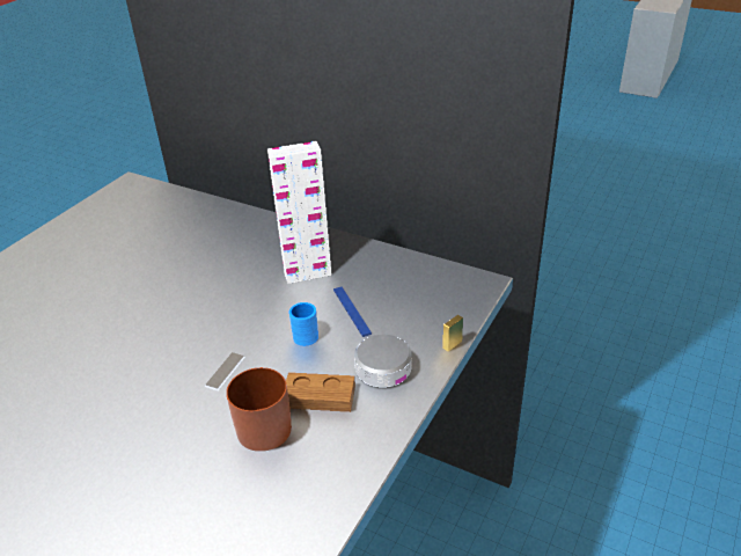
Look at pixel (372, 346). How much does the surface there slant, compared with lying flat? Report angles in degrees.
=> About 0 degrees
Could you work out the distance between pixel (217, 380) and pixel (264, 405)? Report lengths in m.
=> About 0.097 m
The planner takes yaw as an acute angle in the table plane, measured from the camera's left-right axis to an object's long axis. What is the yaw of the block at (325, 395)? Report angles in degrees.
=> About 6 degrees
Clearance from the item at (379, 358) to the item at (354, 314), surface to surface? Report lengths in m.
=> About 0.036 m
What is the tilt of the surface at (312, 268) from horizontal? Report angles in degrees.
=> About 90 degrees
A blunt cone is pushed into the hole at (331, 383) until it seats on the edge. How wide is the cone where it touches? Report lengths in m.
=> About 0.026 m
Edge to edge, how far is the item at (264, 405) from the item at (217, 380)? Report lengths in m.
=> About 0.070 m
